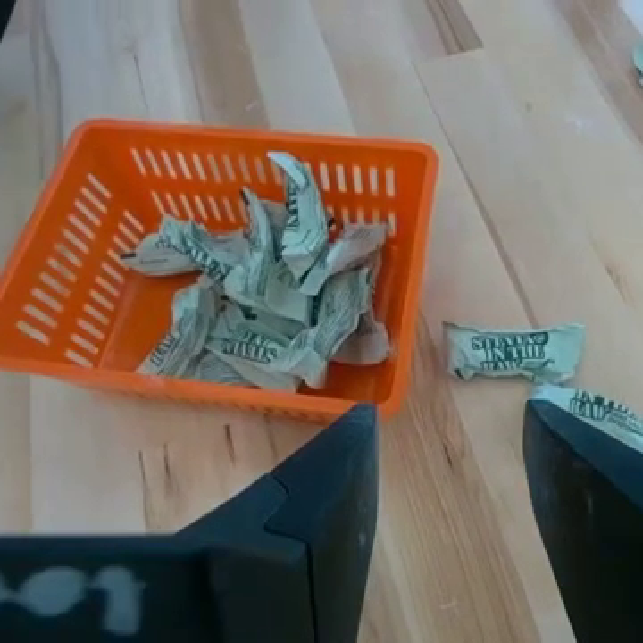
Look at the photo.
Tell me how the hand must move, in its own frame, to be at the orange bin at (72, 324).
left by 5.8 inches, then down by 1.0 inches, then forward by 5.0 inches
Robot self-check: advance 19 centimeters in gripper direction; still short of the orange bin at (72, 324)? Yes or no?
no
